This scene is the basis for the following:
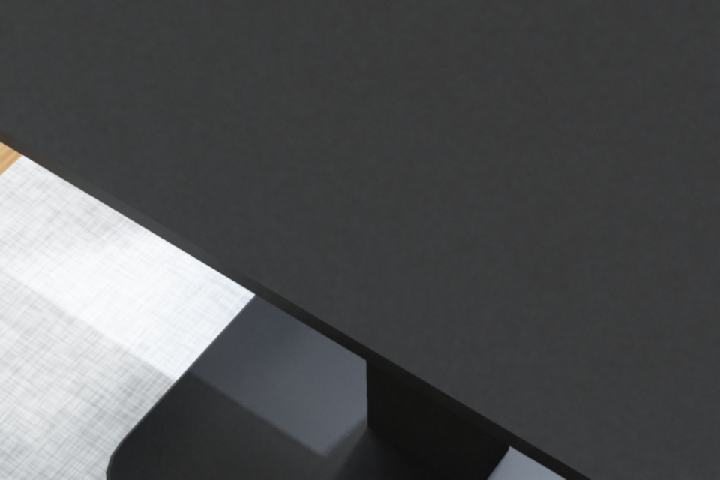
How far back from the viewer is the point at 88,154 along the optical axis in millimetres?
558

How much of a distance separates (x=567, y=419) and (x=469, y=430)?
7.8 centimetres

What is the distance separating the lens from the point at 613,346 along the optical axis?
42.7cm

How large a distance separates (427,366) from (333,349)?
0.12 metres

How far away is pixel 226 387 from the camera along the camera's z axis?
61.2cm

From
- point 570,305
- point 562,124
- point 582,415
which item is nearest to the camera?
point 562,124

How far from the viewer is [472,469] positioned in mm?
567

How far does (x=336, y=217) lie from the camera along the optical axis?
475 mm

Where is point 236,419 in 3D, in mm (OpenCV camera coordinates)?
(-53, 77, 602)

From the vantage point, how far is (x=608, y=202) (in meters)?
0.38

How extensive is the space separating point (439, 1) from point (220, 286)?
31.4 centimetres

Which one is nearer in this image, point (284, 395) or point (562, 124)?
point (562, 124)

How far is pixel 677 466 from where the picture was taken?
17.76 inches

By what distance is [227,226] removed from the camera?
52.8 centimetres

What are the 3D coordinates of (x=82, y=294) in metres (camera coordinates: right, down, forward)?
(-0.129, 0.025, 0.655)

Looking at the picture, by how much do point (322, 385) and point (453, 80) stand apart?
253mm

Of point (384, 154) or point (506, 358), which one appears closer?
point (384, 154)

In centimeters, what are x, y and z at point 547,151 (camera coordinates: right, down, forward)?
(5.1, -2.4, 38.2)

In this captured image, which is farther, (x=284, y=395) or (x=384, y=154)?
(x=284, y=395)

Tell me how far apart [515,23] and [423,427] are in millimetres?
250

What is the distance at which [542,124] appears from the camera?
1.231ft

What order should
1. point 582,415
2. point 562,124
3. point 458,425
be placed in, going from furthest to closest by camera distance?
point 458,425 > point 582,415 > point 562,124

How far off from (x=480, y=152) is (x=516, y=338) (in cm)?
8.2
